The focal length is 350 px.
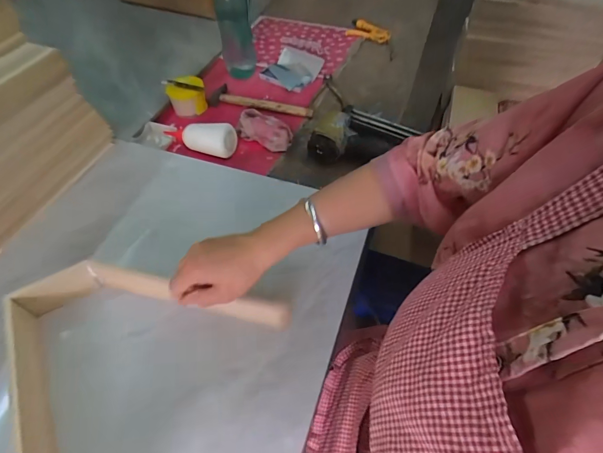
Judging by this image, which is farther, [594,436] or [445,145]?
[445,145]

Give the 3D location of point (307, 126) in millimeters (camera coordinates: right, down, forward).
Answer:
(13, -219, 766)

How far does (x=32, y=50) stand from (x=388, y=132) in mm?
623

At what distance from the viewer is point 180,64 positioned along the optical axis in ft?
3.29

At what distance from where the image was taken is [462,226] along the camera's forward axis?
0.31 m

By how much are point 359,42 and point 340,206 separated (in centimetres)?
75.6

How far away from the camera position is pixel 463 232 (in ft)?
1.00

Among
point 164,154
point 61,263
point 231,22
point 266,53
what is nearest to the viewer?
point 61,263

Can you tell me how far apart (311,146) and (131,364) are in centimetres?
46.0

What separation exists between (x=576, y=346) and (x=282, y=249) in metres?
0.29

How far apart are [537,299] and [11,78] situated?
0.72 m

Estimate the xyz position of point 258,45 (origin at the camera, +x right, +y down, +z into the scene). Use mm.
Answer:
(-120, -502, 975)

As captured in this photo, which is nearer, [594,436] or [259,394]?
[594,436]

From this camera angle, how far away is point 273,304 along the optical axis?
0.45 metres

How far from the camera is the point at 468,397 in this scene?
195mm

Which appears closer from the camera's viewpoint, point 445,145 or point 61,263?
point 445,145

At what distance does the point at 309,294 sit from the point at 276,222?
138 mm

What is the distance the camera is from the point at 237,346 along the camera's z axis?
45.9 cm

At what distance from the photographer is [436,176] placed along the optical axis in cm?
36.6

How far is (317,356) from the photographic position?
44.6 centimetres

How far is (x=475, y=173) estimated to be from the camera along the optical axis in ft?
1.07

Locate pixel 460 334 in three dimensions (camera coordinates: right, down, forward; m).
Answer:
(0.097, 0.066, 0.214)

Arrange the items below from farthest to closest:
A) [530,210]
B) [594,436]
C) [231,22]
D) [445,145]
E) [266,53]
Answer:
[266,53] > [231,22] > [445,145] > [530,210] > [594,436]
